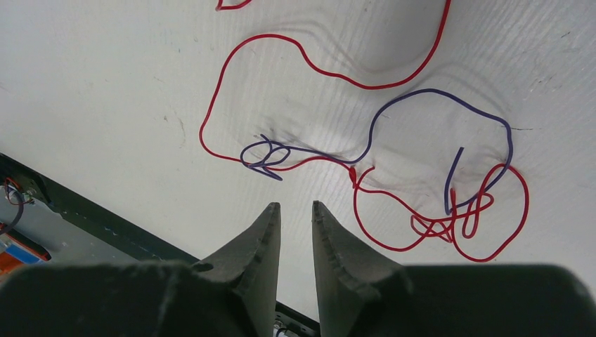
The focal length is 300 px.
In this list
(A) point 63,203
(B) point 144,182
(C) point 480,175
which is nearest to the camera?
(C) point 480,175

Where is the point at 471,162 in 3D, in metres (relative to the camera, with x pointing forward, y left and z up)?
(0.176, -0.103, 0.004)

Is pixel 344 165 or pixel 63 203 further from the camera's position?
pixel 63 203

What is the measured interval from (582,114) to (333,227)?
0.135 metres

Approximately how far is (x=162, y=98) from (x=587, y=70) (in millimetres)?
259

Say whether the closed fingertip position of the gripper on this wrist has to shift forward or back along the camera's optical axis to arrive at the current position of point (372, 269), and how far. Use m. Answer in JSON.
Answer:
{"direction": "back", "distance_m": 0.080}

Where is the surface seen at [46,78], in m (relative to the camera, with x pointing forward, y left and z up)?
(0.283, 0.235, 0.085)

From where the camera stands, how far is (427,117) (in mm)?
168

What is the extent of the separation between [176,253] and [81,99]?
0.243 m

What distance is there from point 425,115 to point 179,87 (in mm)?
173

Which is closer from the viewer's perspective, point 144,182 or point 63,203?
point 144,182

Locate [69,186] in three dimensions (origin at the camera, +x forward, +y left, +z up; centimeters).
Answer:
(43.0, 32.5, -2.6)

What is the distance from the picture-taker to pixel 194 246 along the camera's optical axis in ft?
1.300

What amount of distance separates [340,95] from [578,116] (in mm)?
116

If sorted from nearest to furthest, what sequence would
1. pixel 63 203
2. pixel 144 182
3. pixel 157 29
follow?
pixel 157 29, pixel 144 182, pixel 63 203

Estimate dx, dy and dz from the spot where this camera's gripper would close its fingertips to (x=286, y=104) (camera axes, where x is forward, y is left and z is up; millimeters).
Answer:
(50, 5, 60)

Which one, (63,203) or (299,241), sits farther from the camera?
(63,203)

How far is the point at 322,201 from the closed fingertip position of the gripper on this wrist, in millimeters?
99

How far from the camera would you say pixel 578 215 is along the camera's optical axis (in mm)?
171

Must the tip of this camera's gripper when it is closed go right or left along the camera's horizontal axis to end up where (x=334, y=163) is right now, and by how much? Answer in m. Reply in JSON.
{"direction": "right", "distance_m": 0.029}

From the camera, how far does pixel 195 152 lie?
26.8 centimetres

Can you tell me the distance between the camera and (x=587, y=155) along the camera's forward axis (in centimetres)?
15.0

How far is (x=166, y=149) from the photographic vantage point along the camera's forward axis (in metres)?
0.283

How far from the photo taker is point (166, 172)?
30.8 cm

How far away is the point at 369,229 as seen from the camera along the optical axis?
24.5 cm

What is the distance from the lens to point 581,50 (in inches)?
4.94

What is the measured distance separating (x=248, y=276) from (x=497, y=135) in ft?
0.519
